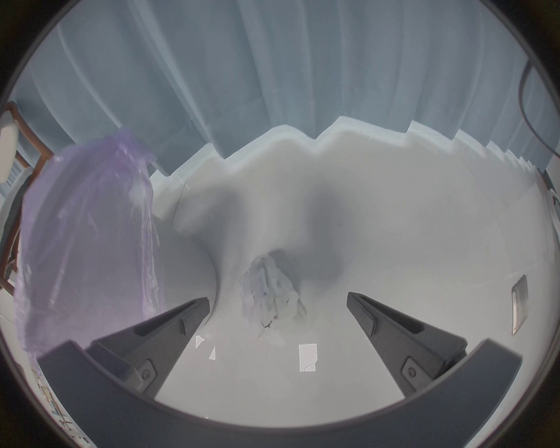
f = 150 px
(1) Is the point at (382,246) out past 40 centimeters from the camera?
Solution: No.
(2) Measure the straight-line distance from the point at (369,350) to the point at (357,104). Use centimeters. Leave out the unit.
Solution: 46.6
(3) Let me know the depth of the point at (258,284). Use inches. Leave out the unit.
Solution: 6.0
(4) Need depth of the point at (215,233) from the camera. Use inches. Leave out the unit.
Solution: 11.1
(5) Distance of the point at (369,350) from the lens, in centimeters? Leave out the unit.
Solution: 14.3
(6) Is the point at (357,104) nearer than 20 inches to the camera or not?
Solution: Yes.
